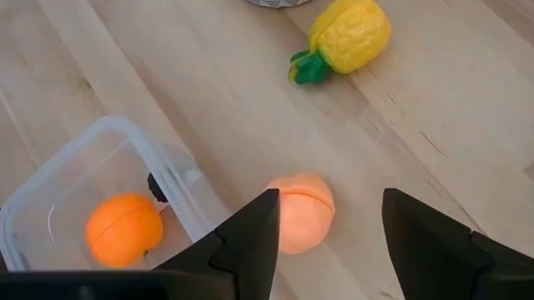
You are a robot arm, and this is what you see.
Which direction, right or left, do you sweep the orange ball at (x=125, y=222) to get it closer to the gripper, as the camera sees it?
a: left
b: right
b: right
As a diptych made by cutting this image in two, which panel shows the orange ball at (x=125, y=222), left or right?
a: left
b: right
a: left
